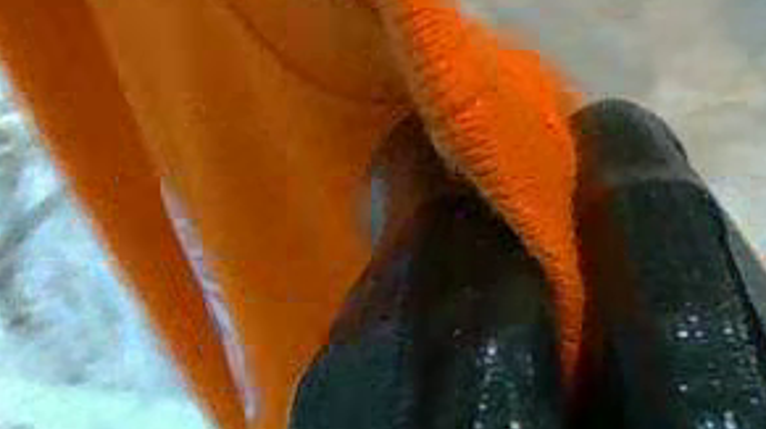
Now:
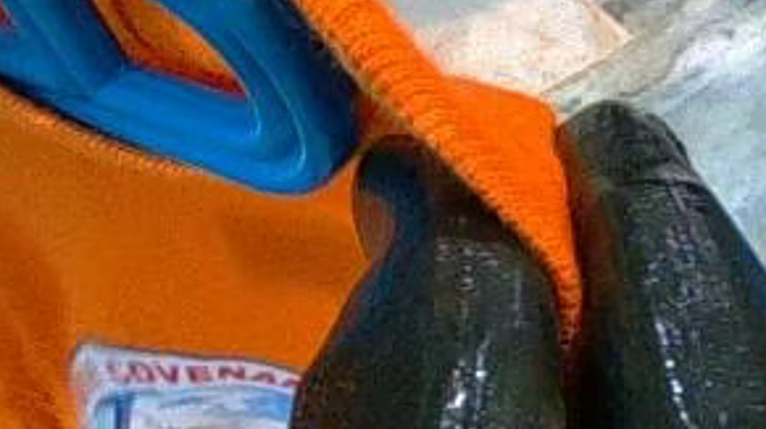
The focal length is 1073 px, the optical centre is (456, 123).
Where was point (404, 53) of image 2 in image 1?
moved
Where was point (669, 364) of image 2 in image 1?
on the gripper
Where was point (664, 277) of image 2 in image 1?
on the gripper
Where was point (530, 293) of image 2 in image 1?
on the gripper
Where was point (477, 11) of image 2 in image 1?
out of view
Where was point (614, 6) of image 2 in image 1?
out of view
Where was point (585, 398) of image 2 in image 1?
on the gripper
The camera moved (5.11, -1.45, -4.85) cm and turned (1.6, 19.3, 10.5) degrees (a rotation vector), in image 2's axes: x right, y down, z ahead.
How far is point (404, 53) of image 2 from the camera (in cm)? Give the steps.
In image 1: it moved, so can't triangulate
Estimated depth ≈ 8.2 cm
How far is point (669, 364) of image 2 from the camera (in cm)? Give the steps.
In image 1: it moves with the camera, so can't triangulate
Estimated depth ≈ 6.1 cm
